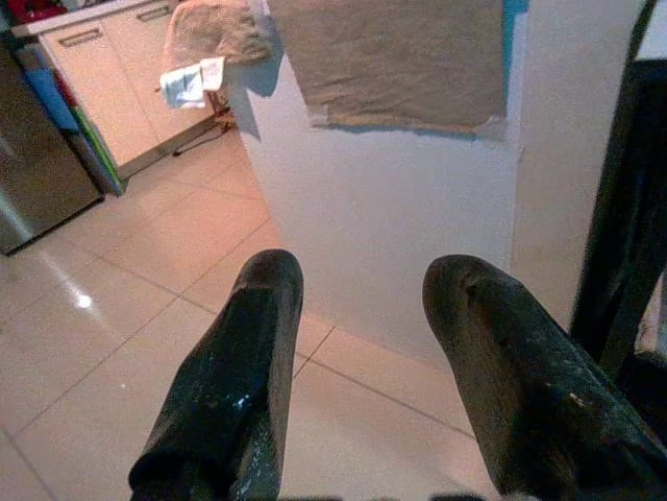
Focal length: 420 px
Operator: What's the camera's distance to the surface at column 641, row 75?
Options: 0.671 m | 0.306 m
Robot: 0.306 m
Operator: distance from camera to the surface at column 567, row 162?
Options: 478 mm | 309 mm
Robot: 478 mm
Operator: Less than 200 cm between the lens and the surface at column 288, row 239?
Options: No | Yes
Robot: Yes
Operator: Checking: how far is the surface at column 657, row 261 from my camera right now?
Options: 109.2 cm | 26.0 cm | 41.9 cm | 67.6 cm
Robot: 41.9 cm
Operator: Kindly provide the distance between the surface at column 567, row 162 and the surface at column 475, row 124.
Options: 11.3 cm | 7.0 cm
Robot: 11.3 cm
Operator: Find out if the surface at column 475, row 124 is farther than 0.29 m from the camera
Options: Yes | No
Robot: Yes
